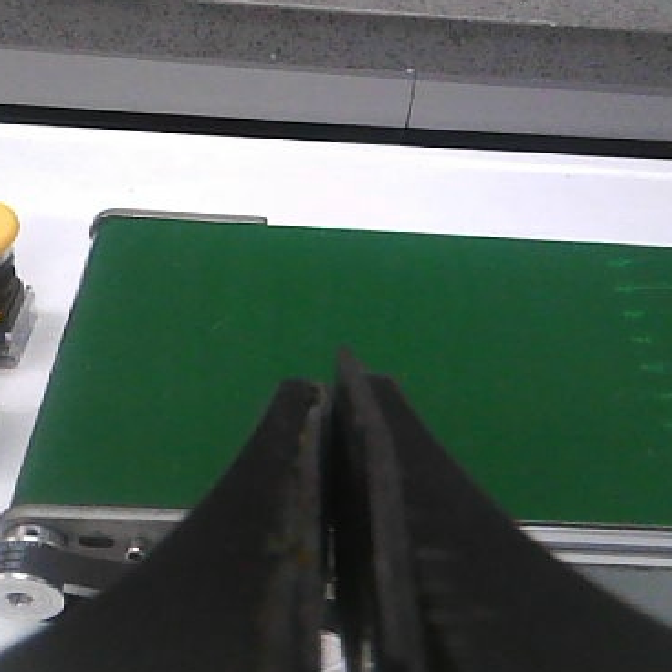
Would the gripper have to move left or right to meet the green belt @ <473, 362>?
right
How far ahead along the tool axis is the green belt @ <473, 362> from the TCP (millimetres)? Number only.
224
